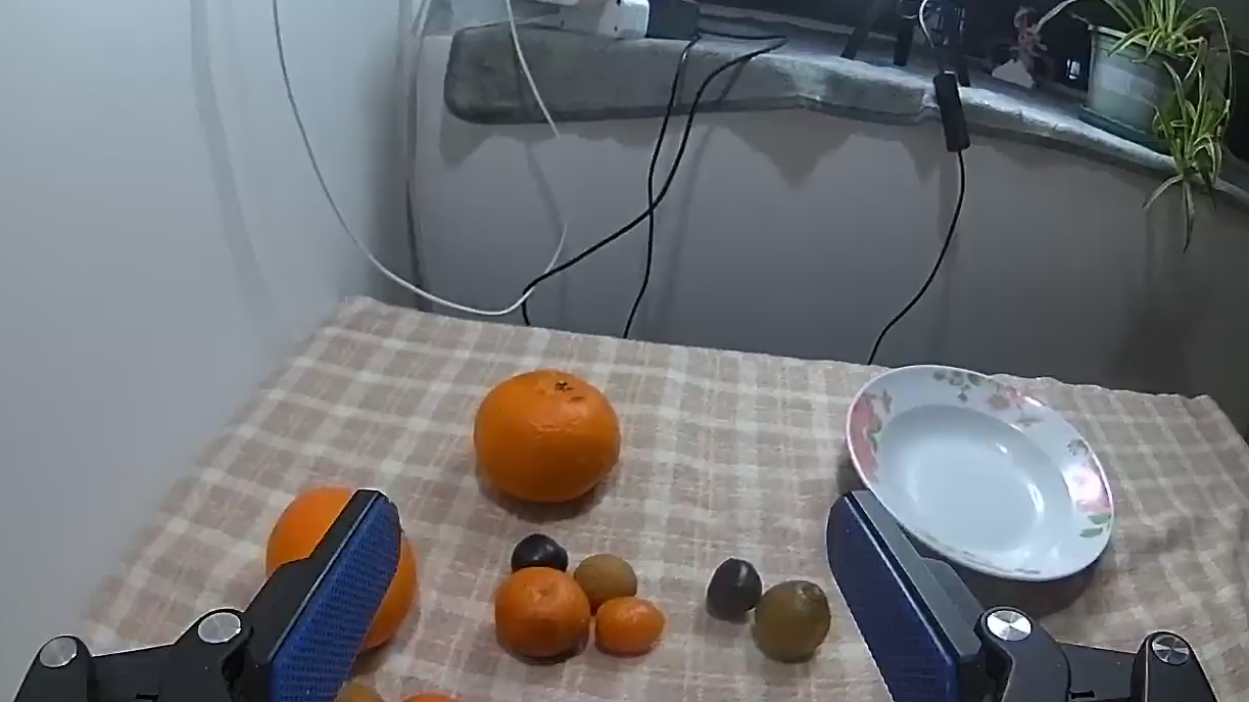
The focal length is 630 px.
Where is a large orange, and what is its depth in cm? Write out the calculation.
Position in the image: (543, 430)
Endpoints: (473, 436), (619, 436)
Size in the image = 619 - 473 = 146 px
True size ≈ 7.3 cm
Distance = focal length · true size / size in the image = 630 · 7.3 / 146 = 31.5 cm
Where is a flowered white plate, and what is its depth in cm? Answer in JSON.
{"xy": [992, 480], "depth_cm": 32.9}
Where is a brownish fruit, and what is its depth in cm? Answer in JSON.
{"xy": [606, 577], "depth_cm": 26.0}
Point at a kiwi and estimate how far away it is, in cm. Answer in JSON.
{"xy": [793, 614], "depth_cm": 23.6}
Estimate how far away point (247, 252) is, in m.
0.353
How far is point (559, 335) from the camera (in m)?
0.451
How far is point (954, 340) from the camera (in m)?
0.596
